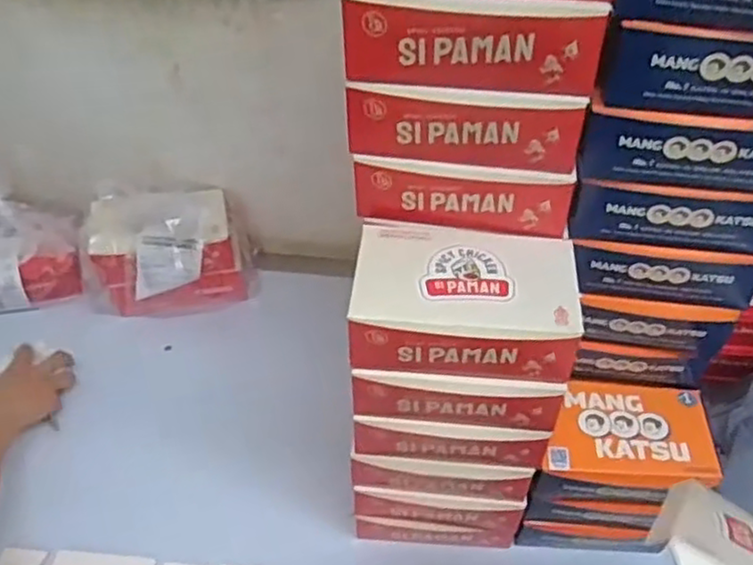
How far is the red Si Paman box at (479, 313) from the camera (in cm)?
56.9
